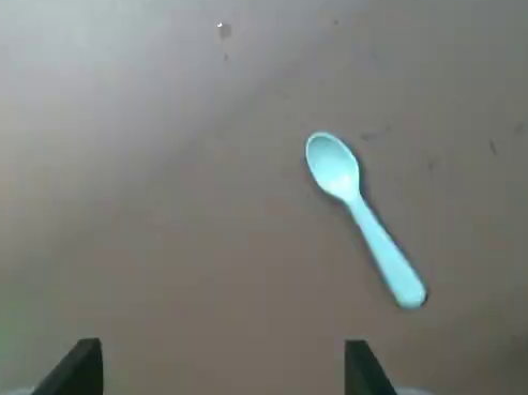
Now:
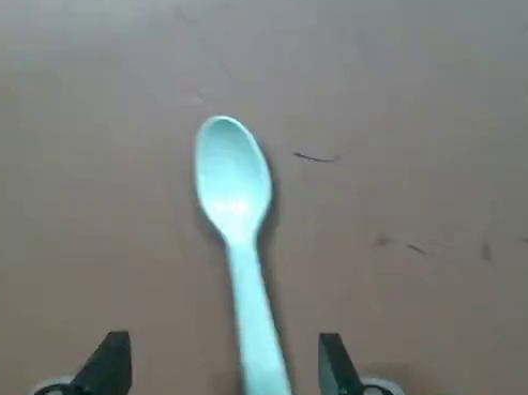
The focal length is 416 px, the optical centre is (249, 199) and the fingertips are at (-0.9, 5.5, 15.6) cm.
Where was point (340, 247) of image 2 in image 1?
[408, 178]
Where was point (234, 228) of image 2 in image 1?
[345, 192]
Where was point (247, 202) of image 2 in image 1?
[347, 175]
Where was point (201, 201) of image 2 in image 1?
[321, 185]
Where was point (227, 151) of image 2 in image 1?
[324, 152]
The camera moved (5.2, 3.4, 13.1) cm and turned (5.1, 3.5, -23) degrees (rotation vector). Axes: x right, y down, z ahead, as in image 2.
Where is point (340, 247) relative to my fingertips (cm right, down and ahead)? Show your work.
Same point in image 1: (408, 178)
Lens distortion: small, but the point shifts too little to triangulate reliably
Depth ≈ 18.7 cm
Right of the camera = (x − centre x) × depth / focal length = (340 − 249) × 18.7 / 416 = 4.1 cm
Down from the camera = (y − centre y) × depth / focal length = (247 − 199) × 18.7 / 416 = 2.2 cm
From the fingertips = (right, down, depth) − fingertips = (4.1, 2.2, 18.7) − (-0.9, 5.5, 15.6) = (5.0, -3.3, 3.1) cm
Between the fingers? no
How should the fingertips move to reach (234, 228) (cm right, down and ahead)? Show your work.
Same point in image 1: (345, 192)
Lens distortion: small
Without the rotation = (345, 192) rotated by (-5.1, -3.5, 23) degrees = (308, 261)
Disparity in x = 308 − 234 = 74 px
Pixels from centre = 308 − 249 = 59 px
Depth = (focal length × move right − pixels from centre × move ahead) / disparity = (416 × 5.2 − 59 × 13.1) / 74 = (2163.2 − 772.9) / 74 = 1390.3 / 74 = 18.8 cm
Right of the camera = (x − centre x) × depth / focal length = (234 − 249) × 18.8 / 416 = -0.7 cm
Down from the camera = (y − centre y) × depth / focal length = (228 − 199) × 18.8 / 416 = 1.3 cm
From the fingertips = (right, down, depth) − fingertips = (-0.7, 1.3, 18.8) − (-0.9, 5.5, 15.6) = (0.2, -4.2, 3.2) cm
Between the fingers? no
